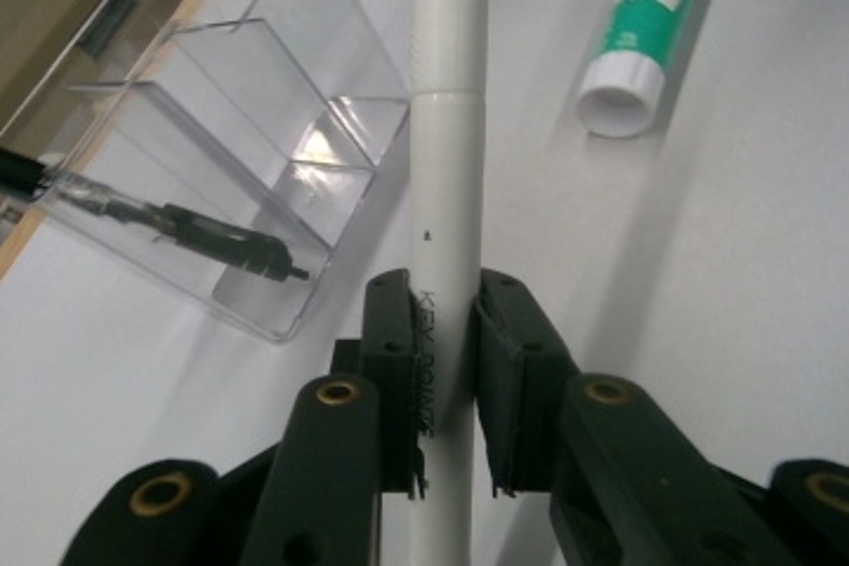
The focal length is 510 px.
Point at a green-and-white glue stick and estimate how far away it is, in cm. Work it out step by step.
Position in the image: (628, 69)
Endpoints: (599, 53), (666, 75)
Size in the image = √((666 - 599)² + (75 - 53)²) = 71 px
Actual size ≈ 2.2 cm
Distance from the camera = focal length · actual size / size in the image = 510 · 2.2 / 71 = 15.8 cm
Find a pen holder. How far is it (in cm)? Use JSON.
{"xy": [246, 135], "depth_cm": 16.4}
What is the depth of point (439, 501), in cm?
9.6
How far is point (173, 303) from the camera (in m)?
0.249
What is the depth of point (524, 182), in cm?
18.7
